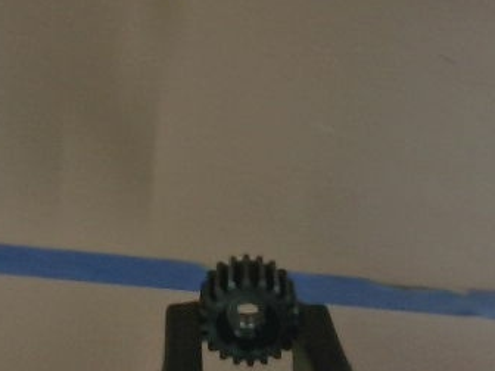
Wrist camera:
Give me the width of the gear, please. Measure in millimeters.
20 mm
